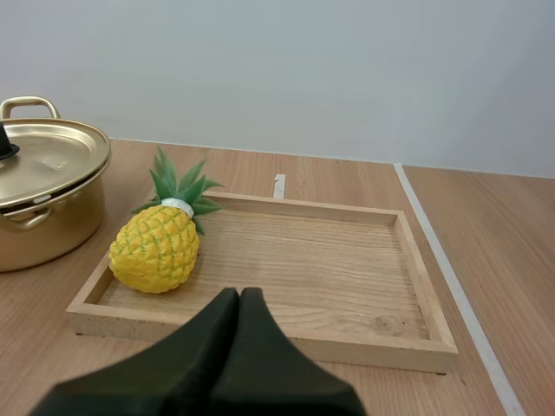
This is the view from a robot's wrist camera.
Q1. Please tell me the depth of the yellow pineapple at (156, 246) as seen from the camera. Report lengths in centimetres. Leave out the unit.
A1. 22.5

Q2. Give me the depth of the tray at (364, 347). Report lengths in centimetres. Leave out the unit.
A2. 22.0

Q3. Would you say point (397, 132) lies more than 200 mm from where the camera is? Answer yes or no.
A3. yes

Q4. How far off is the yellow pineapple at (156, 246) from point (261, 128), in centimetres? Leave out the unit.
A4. 28.1

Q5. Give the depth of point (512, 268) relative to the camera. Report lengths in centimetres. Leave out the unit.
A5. 32.1

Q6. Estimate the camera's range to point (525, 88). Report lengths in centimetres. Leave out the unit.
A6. 41.1

